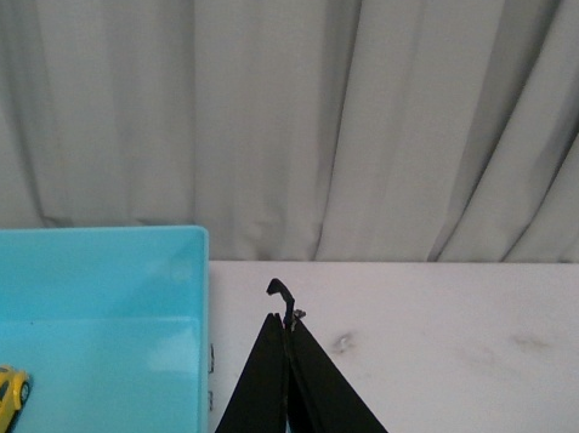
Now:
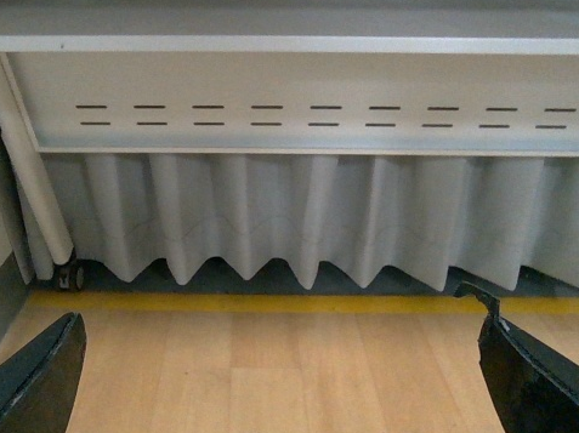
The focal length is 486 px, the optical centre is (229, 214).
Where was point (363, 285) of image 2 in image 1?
hidden
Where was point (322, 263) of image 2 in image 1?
hidden
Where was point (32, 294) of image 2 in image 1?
hidden
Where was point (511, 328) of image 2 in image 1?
on the gripper
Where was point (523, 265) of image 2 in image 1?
hidden
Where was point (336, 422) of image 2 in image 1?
out of view
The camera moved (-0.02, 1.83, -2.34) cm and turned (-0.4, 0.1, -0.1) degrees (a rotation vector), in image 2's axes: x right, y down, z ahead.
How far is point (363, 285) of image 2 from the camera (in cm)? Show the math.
Same point in image 1: hidden, so can't triangulate
Estimated depth ~ 91.1 cm
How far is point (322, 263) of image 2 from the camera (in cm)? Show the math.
Same point in image 1: hidden, so can't triangulate
Estimated depth ~ 97.2 cm
